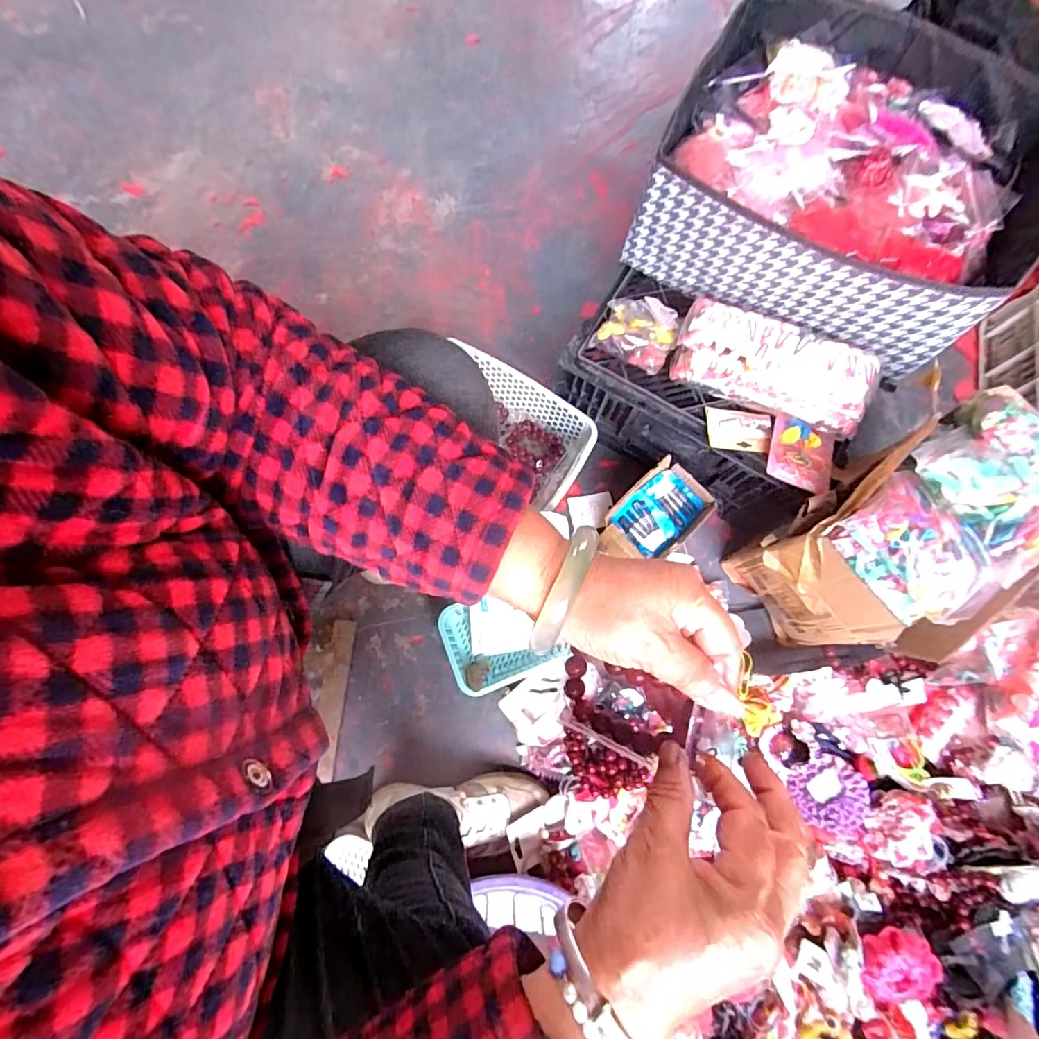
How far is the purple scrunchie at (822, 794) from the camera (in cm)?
68.8
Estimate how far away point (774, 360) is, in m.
0.568
